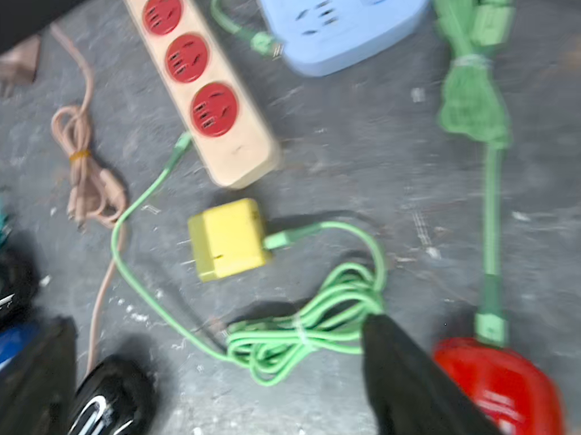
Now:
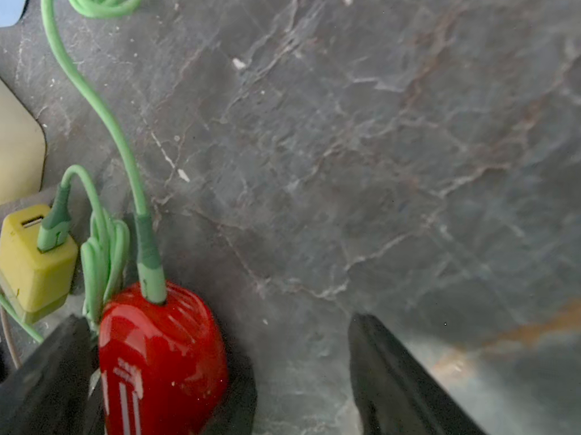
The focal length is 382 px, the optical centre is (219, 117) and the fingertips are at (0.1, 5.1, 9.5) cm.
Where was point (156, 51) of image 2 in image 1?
[452, 173]
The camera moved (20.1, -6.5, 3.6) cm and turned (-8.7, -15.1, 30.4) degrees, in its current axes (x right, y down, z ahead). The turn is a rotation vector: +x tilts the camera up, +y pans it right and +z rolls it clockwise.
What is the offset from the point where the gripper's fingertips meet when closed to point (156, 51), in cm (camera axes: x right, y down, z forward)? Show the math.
Match in image 1: (452, 173)
Lens distortion: small
Without the rotation = (452, 173) rotated by (8.7, 15.1, -30.4) degrees = (601, -65)
Shift in x = 601 - 156 = 445 px
Pixels from centre = 601 - 219 = 382 px
Depth = (focal length × move right - pixels from centre × move ahead) / shift = (382 × 20.1 - 382 × 3.6) / 445 = (7678.2 - 1375.2) / 445 = 6303 / 445 = 14.2 cm
Right of the camera ≈ -2.3 cm
Down from the camera ≈ -2.3 cm
Offset = (right, down, depth) - fingertips = (-2.3, -2.3, 14.2) - (0.1, 5.1, 9.5) = (-2.4, -7.4, 4.7) cm
Between the fingers? no
